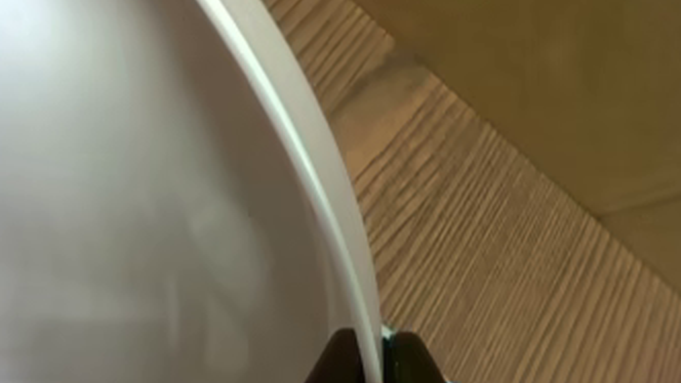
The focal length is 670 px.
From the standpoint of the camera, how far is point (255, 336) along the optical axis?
0.12 m

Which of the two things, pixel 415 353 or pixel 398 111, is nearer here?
pixel 415 353

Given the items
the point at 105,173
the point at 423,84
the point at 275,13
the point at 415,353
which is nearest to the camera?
the point at 415,353

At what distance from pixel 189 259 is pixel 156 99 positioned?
0.03 m

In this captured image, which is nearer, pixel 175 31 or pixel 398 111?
pixel 175 31

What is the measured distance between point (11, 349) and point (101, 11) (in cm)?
8.2

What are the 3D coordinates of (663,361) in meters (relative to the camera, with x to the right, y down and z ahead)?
(0.191, 0.100, 0.393)

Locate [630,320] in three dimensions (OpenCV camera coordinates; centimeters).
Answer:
(17.1, 7.6, 39.1)

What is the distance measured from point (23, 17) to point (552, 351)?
1.081 ft

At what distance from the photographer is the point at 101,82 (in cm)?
10.4

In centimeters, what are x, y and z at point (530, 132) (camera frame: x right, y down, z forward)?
(10.8, -3.4, 37.3)

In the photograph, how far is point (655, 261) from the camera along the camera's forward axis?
39.8 cm

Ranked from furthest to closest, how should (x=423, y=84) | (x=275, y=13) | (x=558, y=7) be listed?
1. (x=423, y=84)
2. (x=275, y=13)
3. (x=558, y=7)

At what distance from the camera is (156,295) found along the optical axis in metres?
0.12

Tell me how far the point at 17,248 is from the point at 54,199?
0.65 inches

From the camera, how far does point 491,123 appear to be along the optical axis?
0.38 meters

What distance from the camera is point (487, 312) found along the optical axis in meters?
0.35

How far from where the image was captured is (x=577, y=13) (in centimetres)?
29.5

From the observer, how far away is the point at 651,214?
370mm

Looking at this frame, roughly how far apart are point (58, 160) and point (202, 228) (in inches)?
1.09

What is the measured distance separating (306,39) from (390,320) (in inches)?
5.98

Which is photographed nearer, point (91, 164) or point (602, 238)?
point (91, 164)

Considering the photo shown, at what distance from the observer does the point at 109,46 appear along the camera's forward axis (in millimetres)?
99
